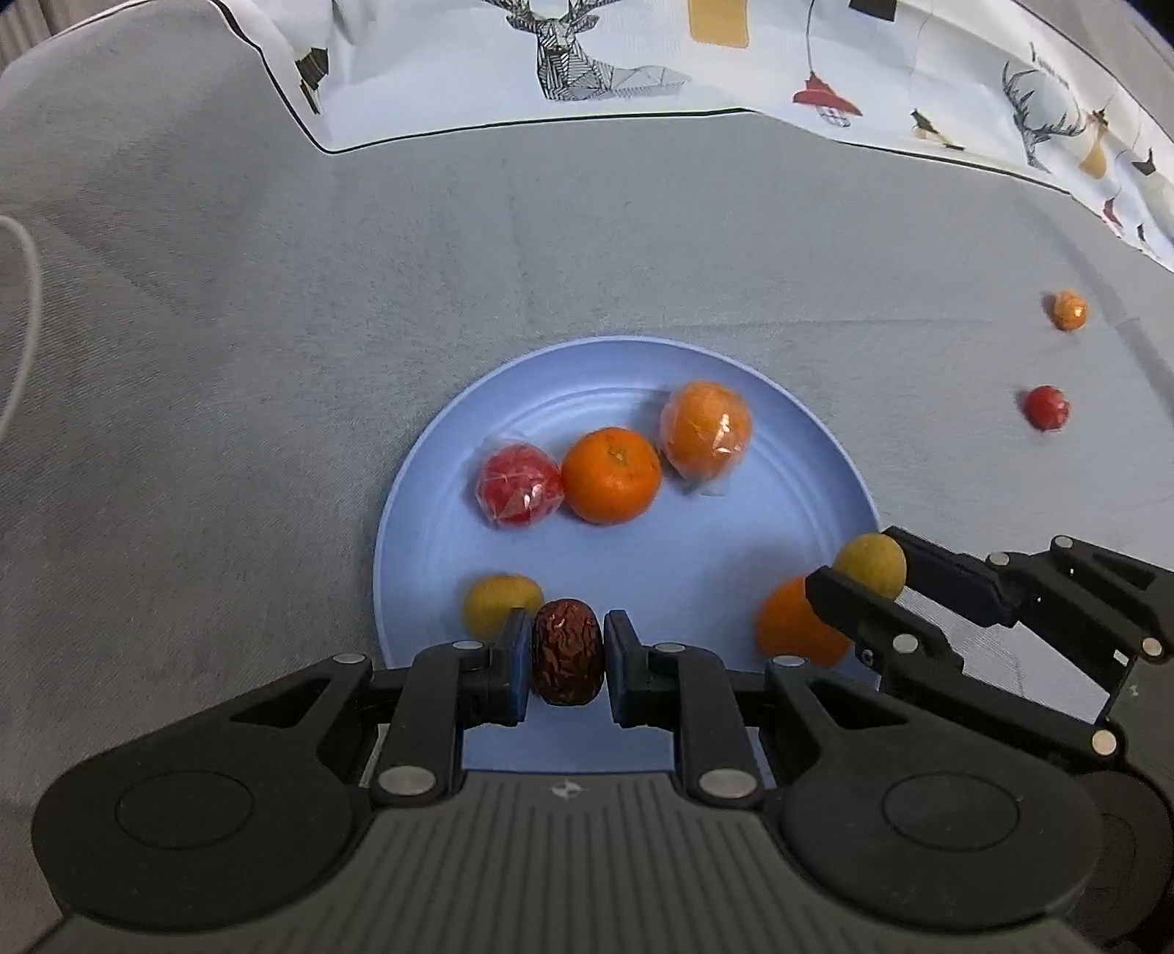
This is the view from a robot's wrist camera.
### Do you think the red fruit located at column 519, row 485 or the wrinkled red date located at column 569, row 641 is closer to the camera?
The wrinkled red date

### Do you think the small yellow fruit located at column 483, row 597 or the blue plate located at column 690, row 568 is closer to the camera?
The small yellow fruit

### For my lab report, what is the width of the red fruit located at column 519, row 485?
3.1 centimetres

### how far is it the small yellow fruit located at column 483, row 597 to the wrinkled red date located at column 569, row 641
5.5 centimetres

